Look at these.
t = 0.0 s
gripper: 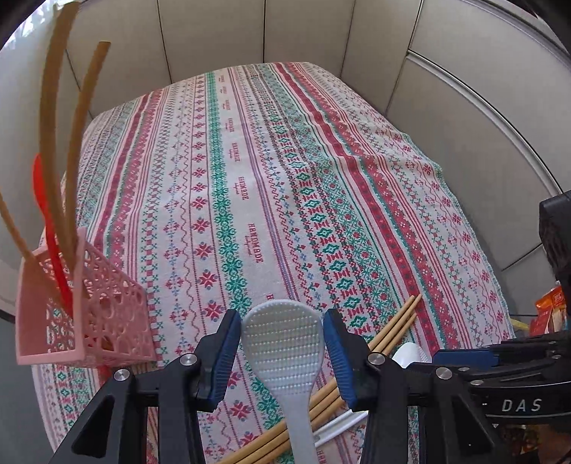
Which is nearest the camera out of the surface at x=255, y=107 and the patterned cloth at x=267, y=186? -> patterned cloth at x=267, y=186
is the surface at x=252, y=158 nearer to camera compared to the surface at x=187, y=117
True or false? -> true
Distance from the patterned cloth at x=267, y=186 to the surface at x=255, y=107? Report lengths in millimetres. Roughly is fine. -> 192
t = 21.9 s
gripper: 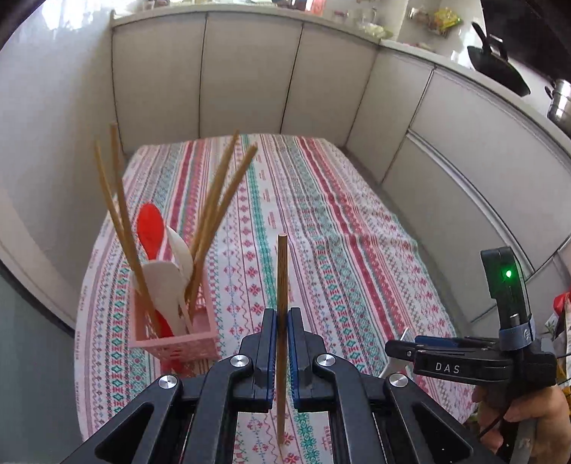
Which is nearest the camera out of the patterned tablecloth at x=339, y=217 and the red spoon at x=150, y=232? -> red spoon
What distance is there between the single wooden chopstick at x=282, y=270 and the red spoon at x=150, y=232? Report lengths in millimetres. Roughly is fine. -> 133
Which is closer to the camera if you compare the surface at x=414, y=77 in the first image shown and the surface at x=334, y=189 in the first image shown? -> surface at x=334, y=189 in the first image shown
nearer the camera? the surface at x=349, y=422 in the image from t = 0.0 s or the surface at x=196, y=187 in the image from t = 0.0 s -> surface at x=349, y=422 in the image from t = 0.0 s
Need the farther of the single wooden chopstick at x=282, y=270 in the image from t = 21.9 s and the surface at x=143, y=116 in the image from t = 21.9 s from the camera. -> surface at x=143, y=116 in the image from t = 21.9 s
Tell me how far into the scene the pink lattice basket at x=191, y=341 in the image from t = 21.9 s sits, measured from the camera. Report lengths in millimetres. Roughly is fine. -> 169
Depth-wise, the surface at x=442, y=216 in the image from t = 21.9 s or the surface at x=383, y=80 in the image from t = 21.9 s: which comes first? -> surface at x=442, y=216 in the image from t = 21.9 s
